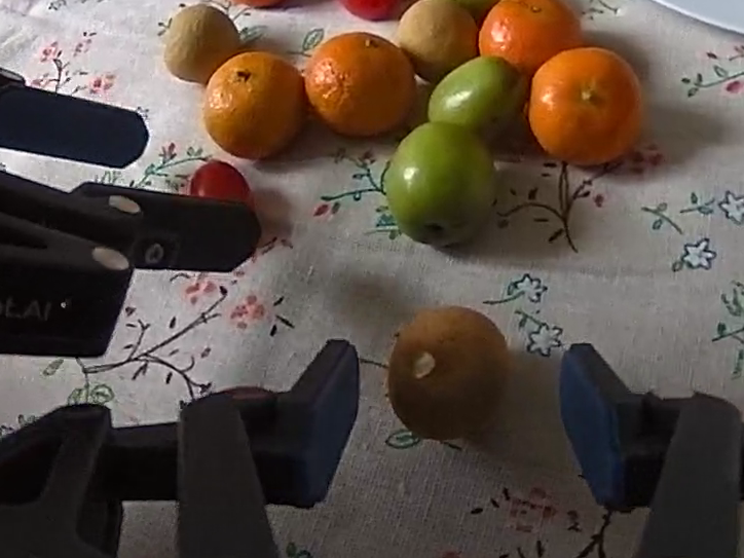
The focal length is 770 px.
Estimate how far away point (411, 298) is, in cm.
19.8
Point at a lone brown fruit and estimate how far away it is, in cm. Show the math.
Position in the image: (449, 385)
Endpoints: (438, 440), (458, 306)
Apparent span = √((458 − 438)² + (440 − 306)²) = 135 px
Real span ≈ 3.0 cm
Distance from the camera = focal length × real span / apparent span = 770 × 3.0 / 135 = 17.1 cm
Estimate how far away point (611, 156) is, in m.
0.207
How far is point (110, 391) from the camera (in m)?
0.191
